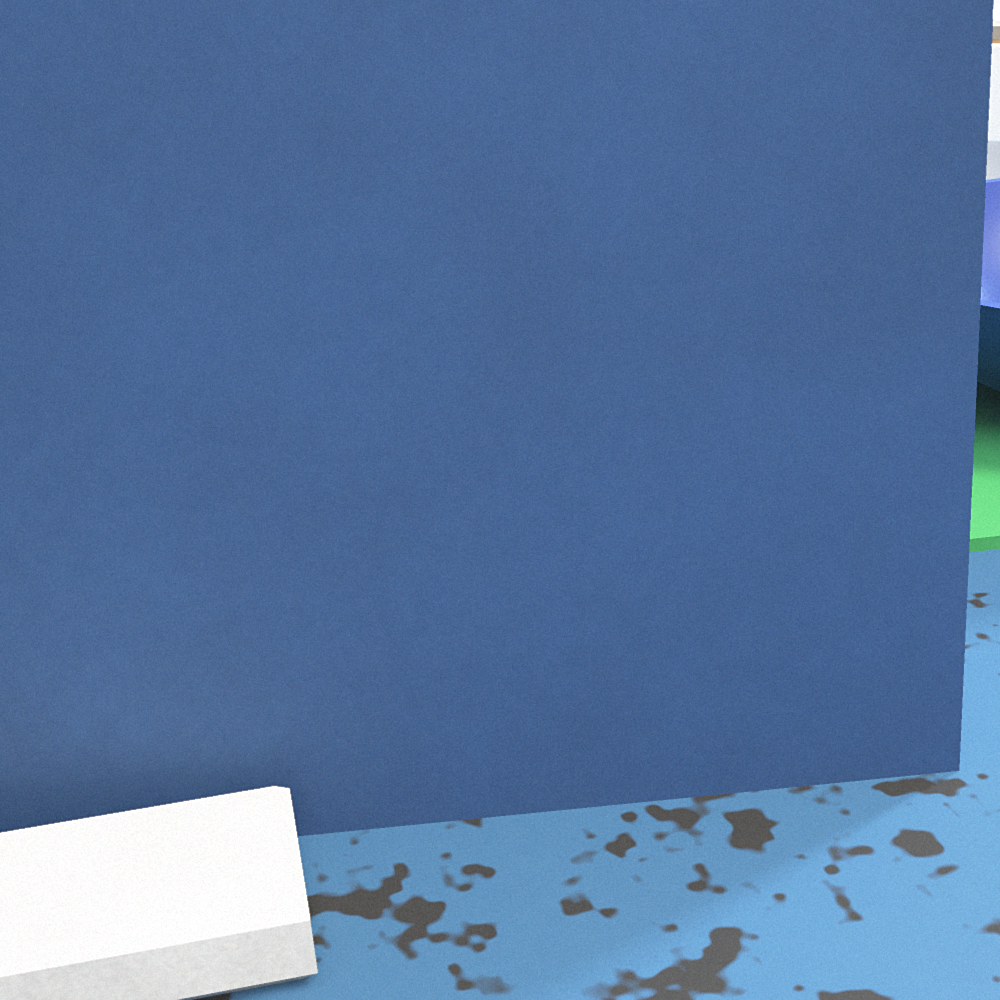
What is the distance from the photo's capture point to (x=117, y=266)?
0.199m

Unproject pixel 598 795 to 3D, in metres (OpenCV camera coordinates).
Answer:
(0.014, 0.042, 0.233)

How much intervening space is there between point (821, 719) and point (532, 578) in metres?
0.047

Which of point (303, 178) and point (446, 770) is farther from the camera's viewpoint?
point (446, 770)

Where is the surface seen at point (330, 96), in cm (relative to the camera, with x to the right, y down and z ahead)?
(-2.0, -4.8, 19.3)

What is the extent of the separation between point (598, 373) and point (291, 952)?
81 mm

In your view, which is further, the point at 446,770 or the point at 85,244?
the point at 446,770

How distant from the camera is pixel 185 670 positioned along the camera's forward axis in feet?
0.726

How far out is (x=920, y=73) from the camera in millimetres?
197

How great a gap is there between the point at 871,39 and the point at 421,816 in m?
0.120

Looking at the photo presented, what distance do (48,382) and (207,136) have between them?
0.037m

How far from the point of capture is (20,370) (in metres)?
0.203

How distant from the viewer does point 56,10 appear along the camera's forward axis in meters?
0.187

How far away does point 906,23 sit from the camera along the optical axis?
19.4 cm

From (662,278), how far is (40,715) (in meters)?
0.102

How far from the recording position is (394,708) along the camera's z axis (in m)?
0.226

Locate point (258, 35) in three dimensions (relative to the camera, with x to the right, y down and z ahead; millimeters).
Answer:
(-28, -54, 190)

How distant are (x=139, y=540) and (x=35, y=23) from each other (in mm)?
65

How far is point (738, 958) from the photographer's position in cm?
20.2

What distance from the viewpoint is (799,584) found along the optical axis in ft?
0.730
